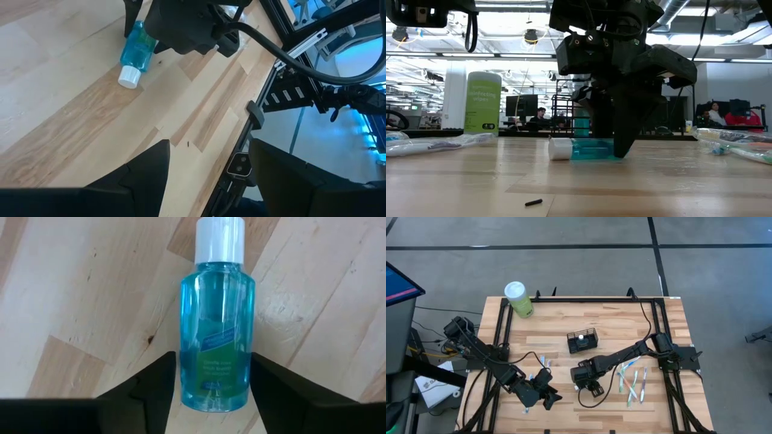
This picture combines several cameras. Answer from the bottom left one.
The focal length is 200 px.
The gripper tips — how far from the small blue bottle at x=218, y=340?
25 mm.
